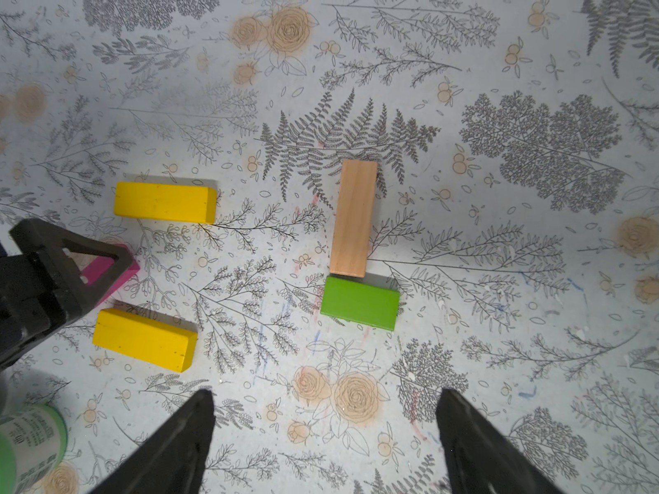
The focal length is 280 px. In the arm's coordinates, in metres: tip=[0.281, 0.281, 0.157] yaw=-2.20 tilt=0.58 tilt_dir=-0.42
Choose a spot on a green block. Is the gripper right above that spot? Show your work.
Green block: at (363, 304)
Where the gripper would land: (350, 329)
Offset right in the image ~ 0.012 m
Offset up in the image ~ 0.021 m
Image right, in the arm's axes = (cos(yaw), sin(yaw)) = (cos(-2.20), sin(-2.20)) = (-0.589, -0.808)
Image up, in the arm's axes = (-sin(yaw), cos(yaw)) = (0.808, -0.589)
Move = offset right * image right + offset up * image up = 0.012 * (-0.589, -0.808) + 0.021 * (0.808, -0.589) = (0.010, -0.022) m
Target = tip + move = (0.281, 0.281) + (0.010, -0.022) = (0.291, 0.259) m
Length of the move = sqrt(0.010**2 + (-0.022)**2) = 0.024 m
Lined up (within 0.02 m)? 0.024 >= 0.02, so no
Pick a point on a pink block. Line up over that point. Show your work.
Pink block: at (100, 261)
Where the gripper would land: (350, 329)
Offset right in the image ~ -0.202 m
Offset up in the image ~ 0.052 m
Image right, in the arm's axes = (cos(yaw), sin(yaw)) = (cos(-2.20), sin(-2.20)) = (-0.589, -0.808)
Image up, in the arm's axes = (-sin(yaw), cos(yaw)) = (0.808, -0.589)
Move = offset right * image right + offset up * image up = -0.202 * (-0.589, -0.808) + 0.052 * (0.808, -0.589) = (0.161, 0.133) m
Target = tip + move = (0.281, 0.281) + (0.161, 0.133) = (0.442, 0.414) m
Length of the move = sqrt(0.161**2 + 0.133**2) = 0.209 m
Lined up before the move (within 0.02 m)? 0.209 >= 0.02, so no
